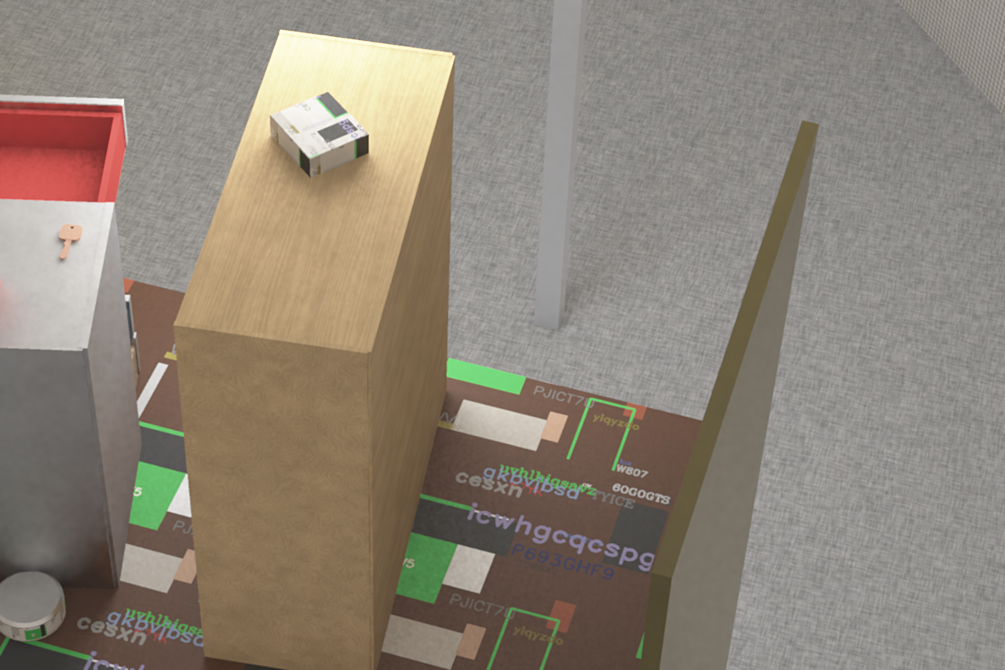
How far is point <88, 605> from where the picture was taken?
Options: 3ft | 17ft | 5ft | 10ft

10ft

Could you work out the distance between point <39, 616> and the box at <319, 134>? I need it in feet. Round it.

2ft

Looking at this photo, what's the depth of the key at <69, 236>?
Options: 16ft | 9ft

9ft

